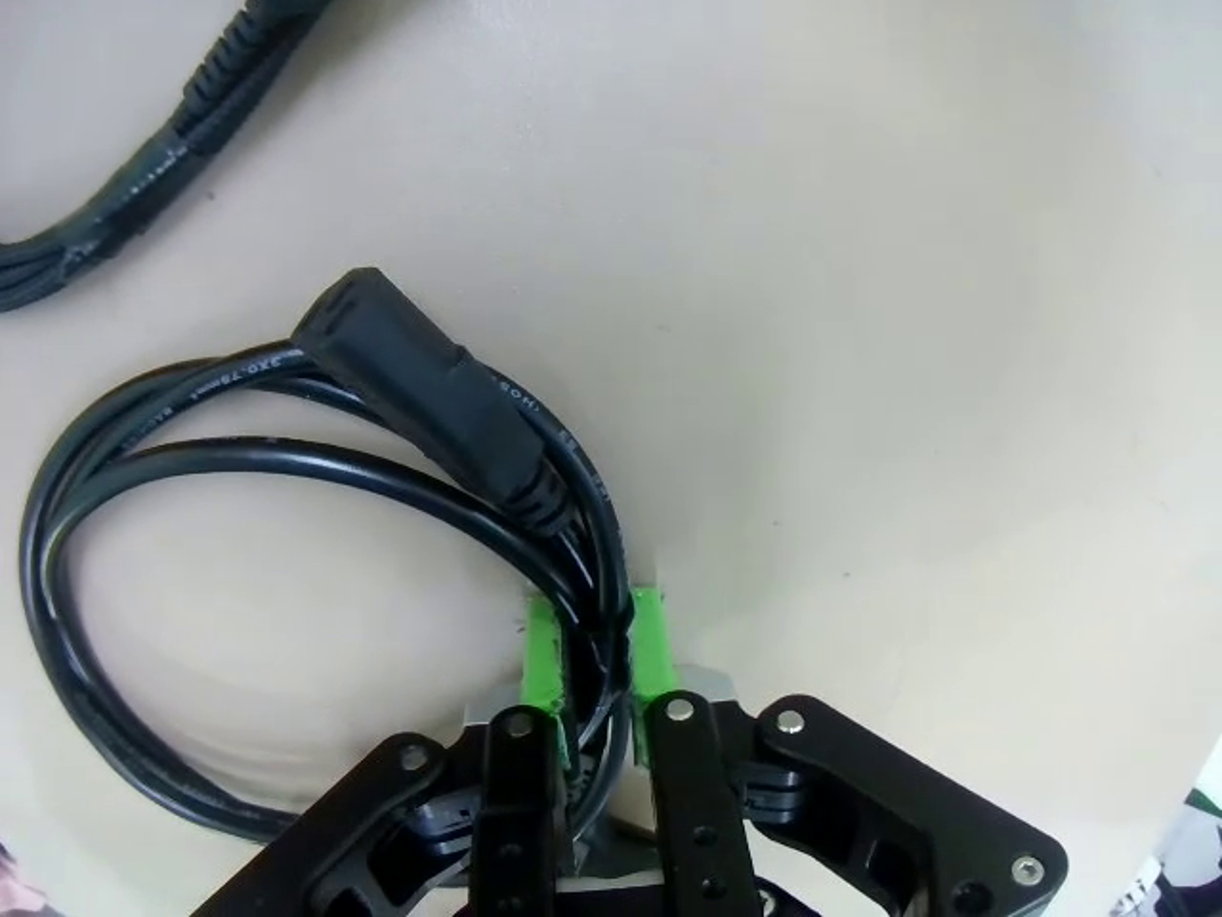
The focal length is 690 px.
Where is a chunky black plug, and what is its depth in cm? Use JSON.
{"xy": [367, 335], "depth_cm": 9.7}
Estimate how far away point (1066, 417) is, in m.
0.153
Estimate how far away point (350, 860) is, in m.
0.080
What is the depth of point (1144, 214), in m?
0.133
